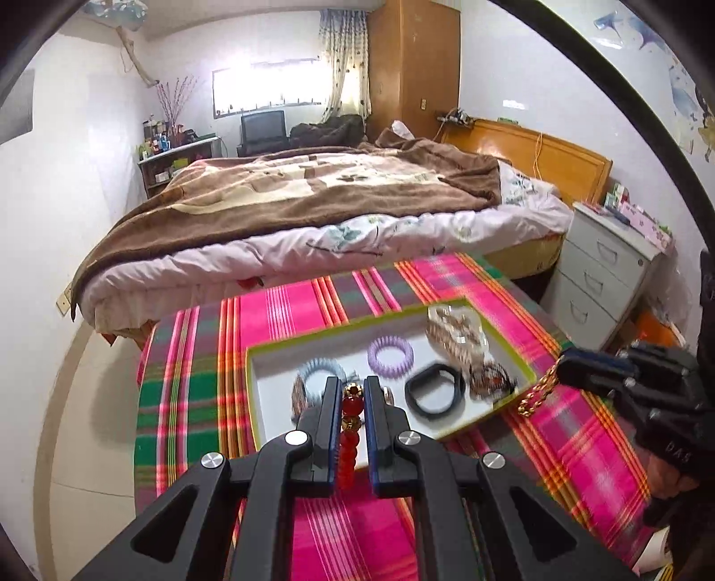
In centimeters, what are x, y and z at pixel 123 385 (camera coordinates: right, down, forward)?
(-92.9, 29.4, 78.4)

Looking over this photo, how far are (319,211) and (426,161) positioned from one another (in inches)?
42.15

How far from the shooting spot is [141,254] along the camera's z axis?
53.4 centimetres

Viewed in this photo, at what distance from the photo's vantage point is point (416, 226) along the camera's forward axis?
27.88 inches

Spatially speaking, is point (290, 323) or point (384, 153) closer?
point (290, 323)

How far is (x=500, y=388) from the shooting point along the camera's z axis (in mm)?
263

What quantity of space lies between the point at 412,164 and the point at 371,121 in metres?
1.228

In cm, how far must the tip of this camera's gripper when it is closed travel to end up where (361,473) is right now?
13.0

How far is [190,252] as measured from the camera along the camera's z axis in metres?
0.581

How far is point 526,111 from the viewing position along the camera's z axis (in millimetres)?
1131

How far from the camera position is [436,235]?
72.0 cm

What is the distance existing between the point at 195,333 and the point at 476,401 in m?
0.360

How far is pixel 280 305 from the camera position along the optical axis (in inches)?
14.88

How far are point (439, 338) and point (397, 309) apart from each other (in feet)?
0.272

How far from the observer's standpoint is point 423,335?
0.332 m

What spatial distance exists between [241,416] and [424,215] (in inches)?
28.33

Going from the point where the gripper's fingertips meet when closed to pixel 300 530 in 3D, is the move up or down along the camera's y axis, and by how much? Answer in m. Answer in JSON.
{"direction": "down", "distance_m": 0.141}

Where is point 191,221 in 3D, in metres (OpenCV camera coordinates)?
(-0.497, -0.278, 0.702)

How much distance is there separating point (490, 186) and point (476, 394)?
3.736 feet

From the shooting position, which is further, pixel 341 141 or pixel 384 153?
pixel 341 141

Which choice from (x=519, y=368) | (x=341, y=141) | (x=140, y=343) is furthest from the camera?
(x=341, y=141)

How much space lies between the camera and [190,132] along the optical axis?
1803 millimetres

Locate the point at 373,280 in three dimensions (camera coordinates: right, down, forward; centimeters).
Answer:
(3.0, -5.0, 42.3)

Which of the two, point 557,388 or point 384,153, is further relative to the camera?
point 384,153

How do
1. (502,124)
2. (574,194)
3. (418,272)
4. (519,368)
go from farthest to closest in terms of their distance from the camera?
(502,124) → (574,194) → (418,272) → (519,368)

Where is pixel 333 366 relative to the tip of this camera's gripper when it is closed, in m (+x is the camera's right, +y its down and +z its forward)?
(-0.023, 0.022, 0.157)

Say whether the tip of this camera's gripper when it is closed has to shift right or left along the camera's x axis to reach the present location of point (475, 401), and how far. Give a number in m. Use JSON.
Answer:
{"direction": "right", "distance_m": 0.127}
